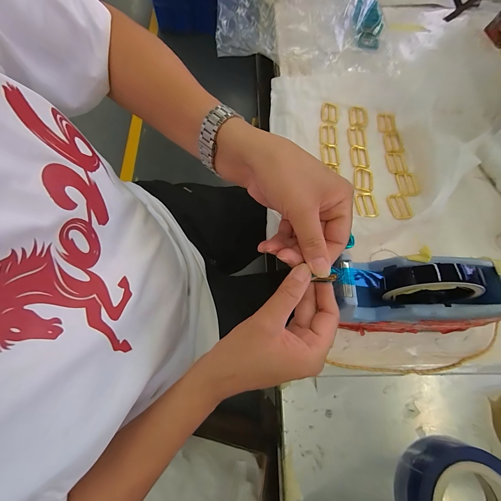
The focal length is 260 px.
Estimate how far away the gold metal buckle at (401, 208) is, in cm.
40.8
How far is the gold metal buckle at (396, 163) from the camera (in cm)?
44.5
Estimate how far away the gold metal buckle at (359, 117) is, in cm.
48.1
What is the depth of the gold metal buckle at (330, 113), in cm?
48.0
